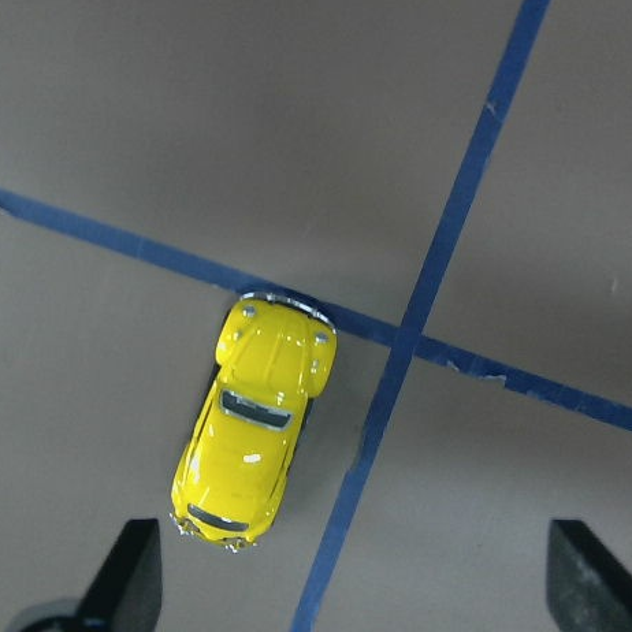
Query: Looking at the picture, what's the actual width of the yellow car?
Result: Approximately 40 mm
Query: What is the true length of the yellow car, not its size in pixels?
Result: Approximately 111 mm
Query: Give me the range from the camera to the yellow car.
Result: Approximately 252 mm
